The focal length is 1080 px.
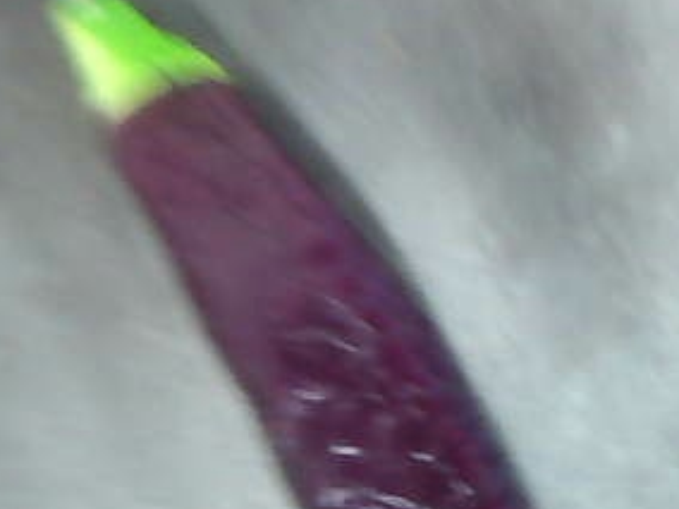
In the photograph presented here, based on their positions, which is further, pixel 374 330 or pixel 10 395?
pixel 10 395

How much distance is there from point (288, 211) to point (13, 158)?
0.190 feet

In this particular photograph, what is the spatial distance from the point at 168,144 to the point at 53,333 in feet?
0.150

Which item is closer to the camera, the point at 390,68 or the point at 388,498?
the point at 388,498

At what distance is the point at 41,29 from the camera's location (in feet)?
0.685

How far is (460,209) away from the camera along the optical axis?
0.216 m

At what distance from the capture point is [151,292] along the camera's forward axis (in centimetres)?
20.9

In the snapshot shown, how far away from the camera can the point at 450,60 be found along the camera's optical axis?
0.217m

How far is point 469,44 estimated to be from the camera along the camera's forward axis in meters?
0.217

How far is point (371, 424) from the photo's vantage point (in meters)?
0.181

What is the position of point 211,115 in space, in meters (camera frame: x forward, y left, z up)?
(0.190, 0.022, 0.024)

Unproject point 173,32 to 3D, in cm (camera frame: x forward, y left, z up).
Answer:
(21.2, 3.2, 4.3)

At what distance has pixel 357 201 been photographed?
0.214 meters

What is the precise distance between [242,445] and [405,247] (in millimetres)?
50

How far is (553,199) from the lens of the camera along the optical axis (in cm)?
21.7

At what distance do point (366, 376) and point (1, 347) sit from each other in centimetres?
7.2

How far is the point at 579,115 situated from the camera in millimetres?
219

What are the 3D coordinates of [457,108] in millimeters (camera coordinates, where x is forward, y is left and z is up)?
(217, -24, 29)

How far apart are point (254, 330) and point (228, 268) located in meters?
0.012

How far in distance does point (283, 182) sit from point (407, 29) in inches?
1.91

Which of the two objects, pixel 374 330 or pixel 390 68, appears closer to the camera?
pixel 374 330
